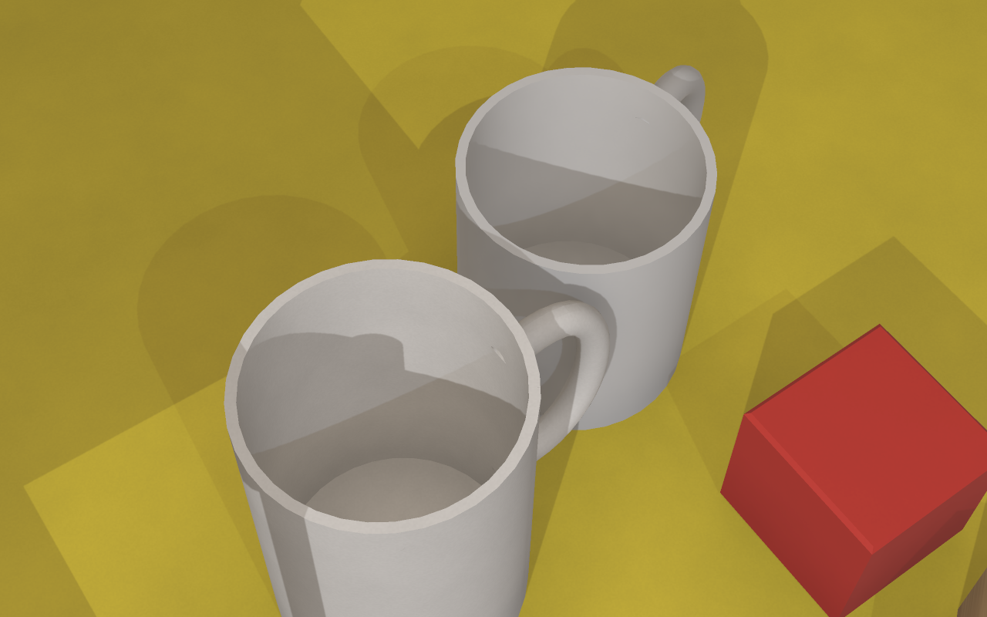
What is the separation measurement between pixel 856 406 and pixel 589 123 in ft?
0.401

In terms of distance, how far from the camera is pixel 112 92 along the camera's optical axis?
58.2cm

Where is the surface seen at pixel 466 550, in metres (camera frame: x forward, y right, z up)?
(0.385, -0.007, -0.061)

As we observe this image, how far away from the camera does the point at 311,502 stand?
0.485m

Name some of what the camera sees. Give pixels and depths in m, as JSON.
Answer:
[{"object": "block", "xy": [857, 470], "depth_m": 0.436}]

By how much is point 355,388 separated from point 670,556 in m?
0.114

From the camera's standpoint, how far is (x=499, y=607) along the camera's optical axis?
0.437 meters

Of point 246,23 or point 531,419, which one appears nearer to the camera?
point 531,419

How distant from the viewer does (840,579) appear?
448 mm

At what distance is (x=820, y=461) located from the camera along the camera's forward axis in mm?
438

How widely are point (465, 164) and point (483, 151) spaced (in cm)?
2.5

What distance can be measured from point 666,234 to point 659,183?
2.1 cm

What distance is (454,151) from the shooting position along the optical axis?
56.8 centimetres

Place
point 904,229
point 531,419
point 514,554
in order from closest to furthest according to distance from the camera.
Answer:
point 531,419
point 514,554
point 904,229

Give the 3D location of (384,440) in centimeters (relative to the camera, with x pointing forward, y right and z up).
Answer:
(48.3, -3.4, -4.2)

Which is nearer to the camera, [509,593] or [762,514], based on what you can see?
[509,593]

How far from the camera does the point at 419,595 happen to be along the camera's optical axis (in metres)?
0.396

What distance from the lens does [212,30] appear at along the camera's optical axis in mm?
600
